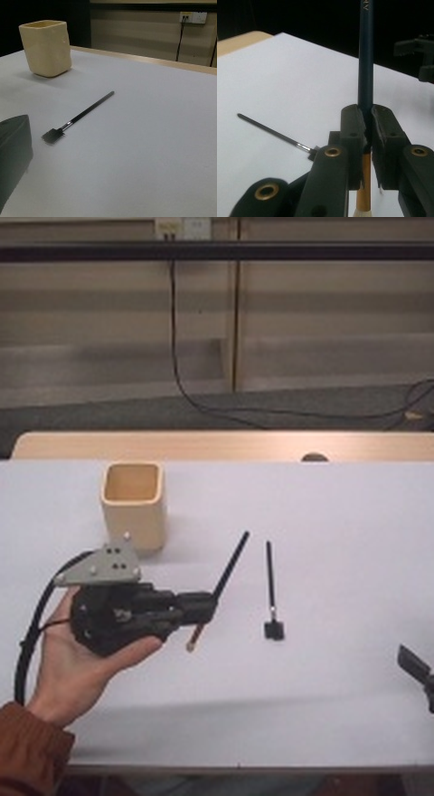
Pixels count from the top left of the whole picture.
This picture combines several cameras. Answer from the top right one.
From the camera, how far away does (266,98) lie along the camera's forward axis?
369mm

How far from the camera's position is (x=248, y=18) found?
1.38 m

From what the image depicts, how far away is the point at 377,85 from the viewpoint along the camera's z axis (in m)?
0.45

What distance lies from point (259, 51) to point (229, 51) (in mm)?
79

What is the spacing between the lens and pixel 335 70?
0.49 m

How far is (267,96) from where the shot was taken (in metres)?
0.38

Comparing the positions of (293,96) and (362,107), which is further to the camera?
(293,96)

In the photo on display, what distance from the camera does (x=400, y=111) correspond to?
387mm

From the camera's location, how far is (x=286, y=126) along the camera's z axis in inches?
12.66

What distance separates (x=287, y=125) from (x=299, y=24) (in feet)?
3.43

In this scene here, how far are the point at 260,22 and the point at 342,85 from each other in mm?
1201

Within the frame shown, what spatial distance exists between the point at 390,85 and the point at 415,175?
17.09 inches

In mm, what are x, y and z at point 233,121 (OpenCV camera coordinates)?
(-140, 20, 318)

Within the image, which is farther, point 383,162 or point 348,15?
point 348,15

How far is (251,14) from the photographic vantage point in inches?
54.35

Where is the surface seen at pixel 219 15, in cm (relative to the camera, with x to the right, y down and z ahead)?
(-63.2, -55.6, 124.4)

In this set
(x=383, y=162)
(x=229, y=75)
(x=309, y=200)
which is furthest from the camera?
(x=229, y=75)
